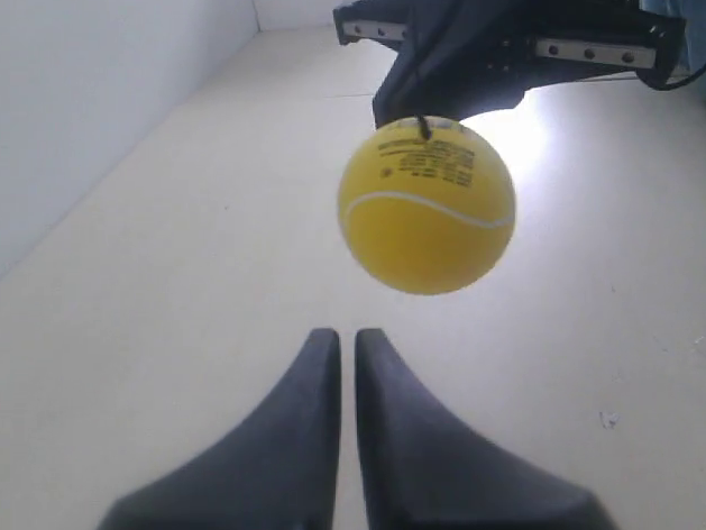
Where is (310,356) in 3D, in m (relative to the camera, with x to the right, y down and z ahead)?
(-0.008, 0.017, 0.102)

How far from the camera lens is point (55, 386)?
372 mm

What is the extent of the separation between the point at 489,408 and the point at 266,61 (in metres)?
0.744

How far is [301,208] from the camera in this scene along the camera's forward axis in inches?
20.45

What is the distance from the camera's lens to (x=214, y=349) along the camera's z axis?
1.260ft

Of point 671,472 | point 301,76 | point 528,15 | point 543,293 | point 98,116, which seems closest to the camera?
point 528,15

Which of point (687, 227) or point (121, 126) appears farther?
point (121, 126)

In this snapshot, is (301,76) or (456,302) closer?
(456,302)

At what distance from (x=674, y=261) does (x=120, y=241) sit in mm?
456

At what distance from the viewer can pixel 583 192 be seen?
1.605 ft

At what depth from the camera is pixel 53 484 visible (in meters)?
0.314

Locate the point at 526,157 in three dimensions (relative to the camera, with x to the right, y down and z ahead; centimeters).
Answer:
(17.4, -10.7, 55.1)

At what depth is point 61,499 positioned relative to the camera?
1.004 feet

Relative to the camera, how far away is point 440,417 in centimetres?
8.1

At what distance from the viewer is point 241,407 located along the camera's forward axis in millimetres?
342

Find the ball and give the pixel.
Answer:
(427,207)

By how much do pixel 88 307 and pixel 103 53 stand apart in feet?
1.038

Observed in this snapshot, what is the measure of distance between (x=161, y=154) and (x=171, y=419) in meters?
0.398
